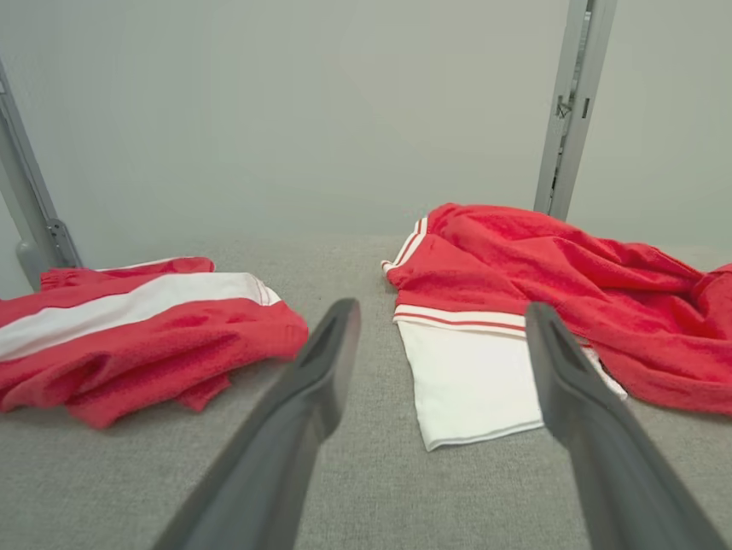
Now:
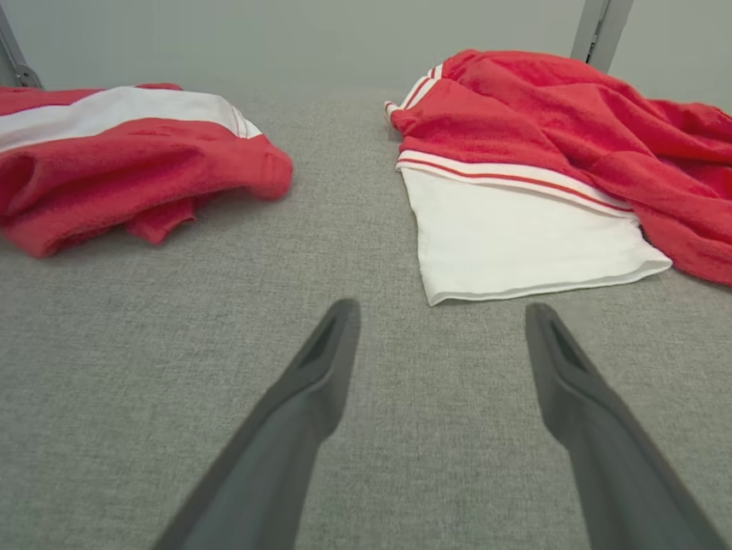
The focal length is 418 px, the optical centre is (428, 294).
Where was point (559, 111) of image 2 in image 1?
[524, 263]
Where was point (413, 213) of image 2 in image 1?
[409, 364]
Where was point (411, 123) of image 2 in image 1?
[404, 279]
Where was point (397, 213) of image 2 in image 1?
[396, 365]
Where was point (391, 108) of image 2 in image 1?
[387, 267]
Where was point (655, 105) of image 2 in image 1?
[605, 244]
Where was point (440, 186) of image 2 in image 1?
[430, 336]
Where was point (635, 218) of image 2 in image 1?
[594, 353]
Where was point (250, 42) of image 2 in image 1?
[259, 190]
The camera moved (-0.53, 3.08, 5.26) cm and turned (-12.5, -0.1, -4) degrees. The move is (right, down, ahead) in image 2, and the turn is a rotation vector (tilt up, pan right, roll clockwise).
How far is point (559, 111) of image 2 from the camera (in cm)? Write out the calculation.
Match in image 1: (524, 263)
Lens distortion: small
Corrected for the turn = (524, 263) rotated by (12.5, 0.1, 4) degrees = (534, 176)
Parallax in y = 176 − 111 = 65 px
Pixels from centre = 176 − 294 = -118 px
Depth = (focal length × move down − pixels from centre × move ahead) / parallax = (418 × 3.08 − (-118) × 5.26) / 65 = (1287.44 − (-620.68)) / 65 = 1908.12 / 65 = 29.4 cm
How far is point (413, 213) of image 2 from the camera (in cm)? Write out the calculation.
Match in image 1: (409, 364)
Lens distortion: small
Corrected for the turn = (409, 364) rotated by (12.5, 0.1, 4) degrees = (408, 271)
Parallax in y = 271 − 213 = 58 px
Pixels from centre = 271 − 294 = -23 px
Depth = (focal length × move down − pixels from centre × move ahead) / parallax = (418 × 3.08 − (-23) × 5.26) / 58 = (1287.44 − (-120.98)) / 58 = 1408.42 / 58 = 24.3 cm
